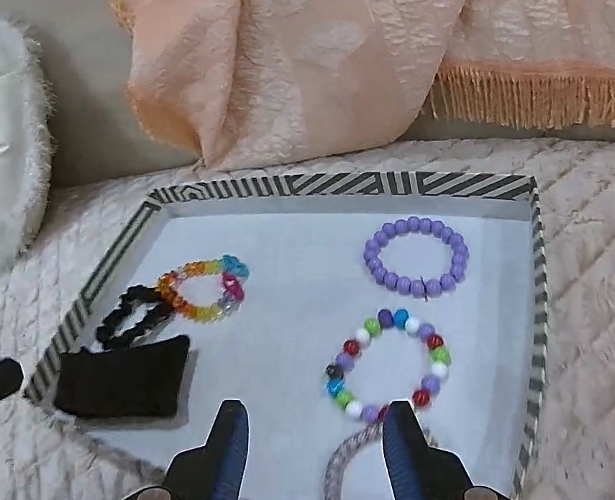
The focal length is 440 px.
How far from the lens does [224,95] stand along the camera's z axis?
0.404m

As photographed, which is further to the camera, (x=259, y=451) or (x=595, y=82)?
(x=595, y=82)

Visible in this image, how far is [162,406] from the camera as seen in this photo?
24.5cm

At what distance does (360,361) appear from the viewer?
0.248 metres

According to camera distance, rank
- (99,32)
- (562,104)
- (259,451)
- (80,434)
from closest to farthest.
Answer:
(259,451) < (80,434) < (562,104) < (99,32)

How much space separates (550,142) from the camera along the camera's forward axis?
0.335 metres

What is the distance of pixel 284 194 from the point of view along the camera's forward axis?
1.158ft

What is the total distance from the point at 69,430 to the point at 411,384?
25.2 centimetres

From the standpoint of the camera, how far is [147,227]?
1.293ft

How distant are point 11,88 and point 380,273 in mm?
489

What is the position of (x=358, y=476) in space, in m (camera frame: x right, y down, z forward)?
(0.026, 0.112, 0.200)

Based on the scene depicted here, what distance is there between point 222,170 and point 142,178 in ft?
0.527

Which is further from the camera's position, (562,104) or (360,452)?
(562,104)

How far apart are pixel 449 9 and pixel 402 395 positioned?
0.864ft

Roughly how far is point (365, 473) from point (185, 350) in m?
0.141

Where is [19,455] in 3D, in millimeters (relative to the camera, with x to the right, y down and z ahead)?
(-238, 160, 277)

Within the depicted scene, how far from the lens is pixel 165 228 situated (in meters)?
0.411

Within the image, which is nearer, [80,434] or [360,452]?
[360,452]

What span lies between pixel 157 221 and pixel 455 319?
11.25 inches

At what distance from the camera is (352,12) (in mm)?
316

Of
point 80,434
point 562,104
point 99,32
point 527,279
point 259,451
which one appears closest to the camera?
point 259,451

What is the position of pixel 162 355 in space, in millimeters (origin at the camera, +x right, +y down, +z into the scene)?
(-93, 66, 267)

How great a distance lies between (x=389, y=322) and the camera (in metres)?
0.255
